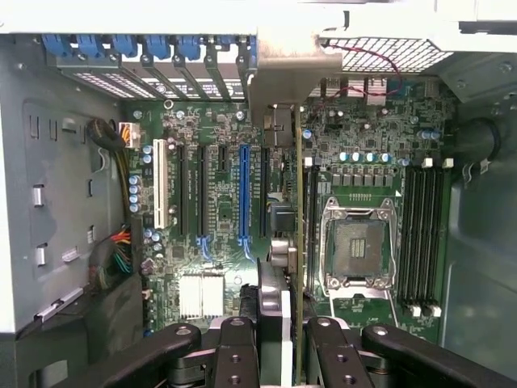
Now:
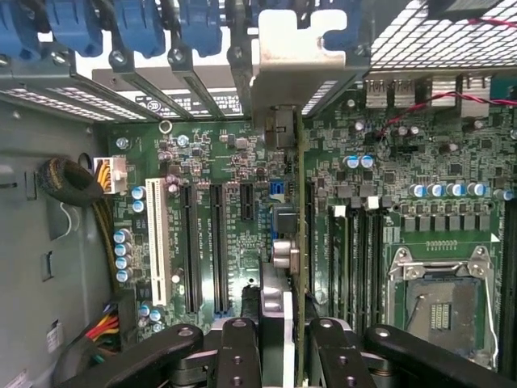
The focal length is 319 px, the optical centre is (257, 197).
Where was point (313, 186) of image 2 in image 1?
[269, 150]
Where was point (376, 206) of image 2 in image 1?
[311, 164]
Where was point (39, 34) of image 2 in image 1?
[103, 44]
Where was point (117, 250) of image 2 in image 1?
[131, 189]
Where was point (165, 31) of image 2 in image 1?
[170, 46]
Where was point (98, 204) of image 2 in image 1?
[120, 155]
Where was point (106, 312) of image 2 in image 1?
[123, 228]
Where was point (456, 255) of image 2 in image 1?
[370, 204]
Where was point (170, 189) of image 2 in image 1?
[170, 147]
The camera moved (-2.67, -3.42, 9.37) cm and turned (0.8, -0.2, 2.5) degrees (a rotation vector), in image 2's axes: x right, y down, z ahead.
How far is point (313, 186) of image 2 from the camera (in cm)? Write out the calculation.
Same point in image 1: (269, 150)
Lens distortion: small
Without the rotation = (269, 150) rotated by (-0.8, 0.2, -2.5) degrees = (268, 154)
Disparity in x = 268 - 313 = -45 px
Pixels from centre = 268 - 257 = 11 px
Depth = (focal length * move right - pixels from centre * move ahead) / disparity = (319 * (-2.67) - 11 * 9.37) / (-45) = (-851.73 - 103.07) / (-45) = -954.8 / (-45) = 21.2 cm
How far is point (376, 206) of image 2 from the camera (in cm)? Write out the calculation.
Same point in image 1: (311, 164)
Lens distortion: small
Without the rotation = (311, 164) rotated by (-0.8, 0.2, -2.5) degrees = (311, 166)
Disparity in x = 311 - 376 = -65 px
Pixels from centre = 311 - 257 = 54 px
Depth = (focal length * move right - pixels from centre * move ahead) / disparity = (319 * (-2.67) - 54 * 9.37) / (-65) = (-851.73 - 505.98) / (-65) = -1357.71 / (-65) = 20.9 cm
